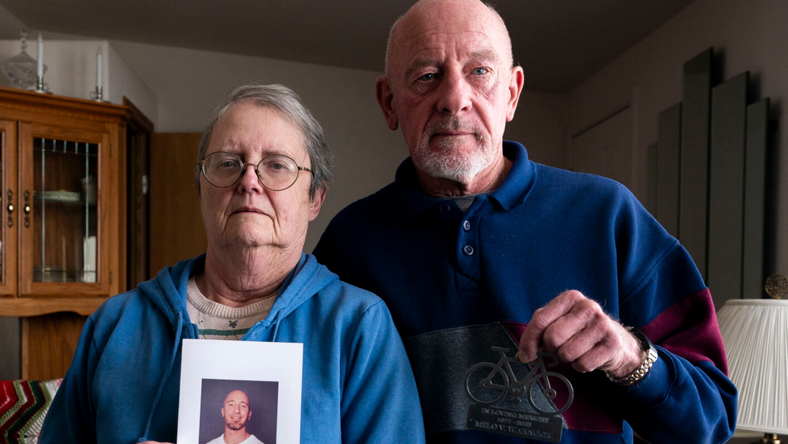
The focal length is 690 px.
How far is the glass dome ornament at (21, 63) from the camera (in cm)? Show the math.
Edges: (23, 28), (22, 89)
Actual span ≈ 30.4 cm
Span in pixels = √((23 − 22)² + (89 − 28)²) = 61 px
Depth = focal length × actual span / span in pixels = 690 × 30.4 / 61 = 343.9 cm
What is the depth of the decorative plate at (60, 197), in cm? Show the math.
Edges: (34, 194), (80, 197)
Actual span ≈ 23.8 cm
Span in pixels = √((80 − 34)² + (197 − 194)²) = 46 px
Depth = focal length × actual span / span in pixels = 690 × 23.8 / 46 = 357.0 cm
